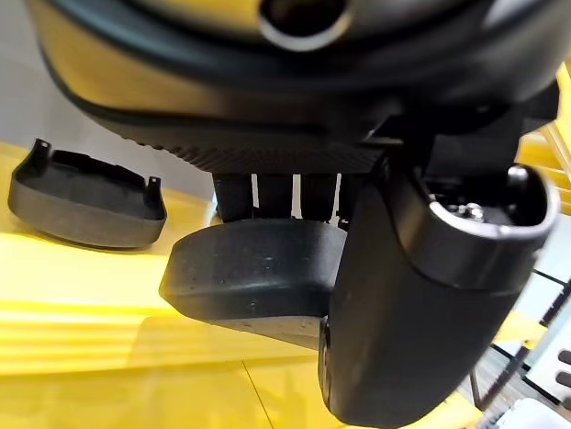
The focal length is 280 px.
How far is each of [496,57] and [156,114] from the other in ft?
0.209

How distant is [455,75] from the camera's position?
0.048 metres

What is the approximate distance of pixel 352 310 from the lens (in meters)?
0.077

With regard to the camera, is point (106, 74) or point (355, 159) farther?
point (355, 159)

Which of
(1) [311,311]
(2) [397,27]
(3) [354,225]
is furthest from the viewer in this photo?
(1) [311,311]

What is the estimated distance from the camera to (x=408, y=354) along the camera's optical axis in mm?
70

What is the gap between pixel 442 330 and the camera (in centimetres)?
6.5

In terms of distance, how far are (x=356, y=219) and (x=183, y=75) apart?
51 millimetres

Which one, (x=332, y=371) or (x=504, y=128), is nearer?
(x=504, y=128)

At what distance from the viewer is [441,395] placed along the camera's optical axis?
7.7 cm

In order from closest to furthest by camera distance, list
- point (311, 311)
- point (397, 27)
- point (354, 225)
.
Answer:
point (397, 27), point (354, 225), point (311, 311)

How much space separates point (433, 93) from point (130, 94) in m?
0.057

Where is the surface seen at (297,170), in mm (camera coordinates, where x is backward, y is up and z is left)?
(-97, 15, -4)

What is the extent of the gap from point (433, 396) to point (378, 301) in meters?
0.039

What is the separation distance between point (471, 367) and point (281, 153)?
3.05 inches

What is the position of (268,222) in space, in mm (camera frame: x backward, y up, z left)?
(-119, -4, 7)

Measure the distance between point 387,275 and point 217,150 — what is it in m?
0.054

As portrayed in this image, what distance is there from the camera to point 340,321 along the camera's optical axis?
0.274 ft

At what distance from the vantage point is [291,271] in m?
0.104

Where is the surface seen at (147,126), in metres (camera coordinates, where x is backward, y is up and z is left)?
(-0.062, 0.019, 0.030)

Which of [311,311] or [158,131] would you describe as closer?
[158,131]

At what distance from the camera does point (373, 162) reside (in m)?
0.083

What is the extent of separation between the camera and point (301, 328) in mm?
114
